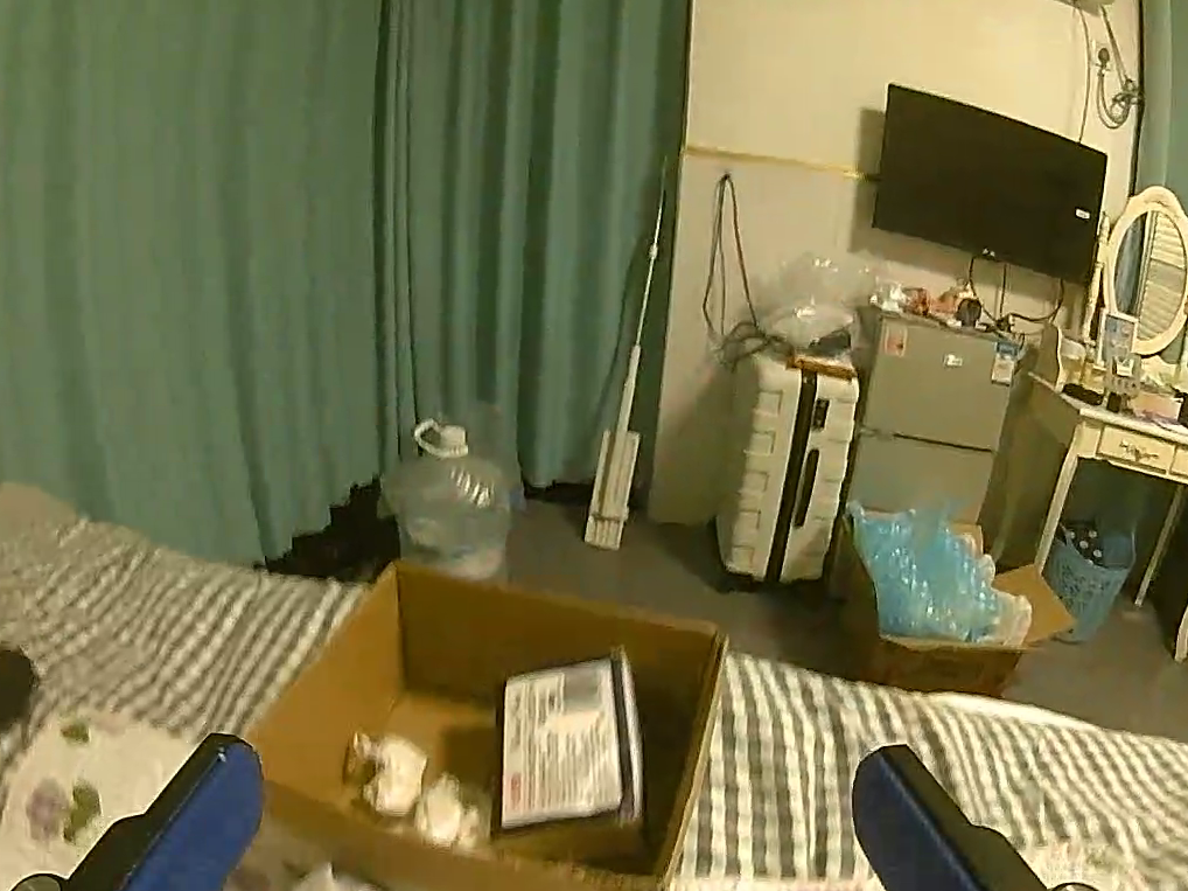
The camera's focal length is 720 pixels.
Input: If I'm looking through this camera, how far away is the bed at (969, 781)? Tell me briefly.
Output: Roughly 0.441 meters.
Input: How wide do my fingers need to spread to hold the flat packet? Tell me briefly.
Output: Best guess: 0.079 meters.
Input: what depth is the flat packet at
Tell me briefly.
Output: Looks like 0.389 meters.
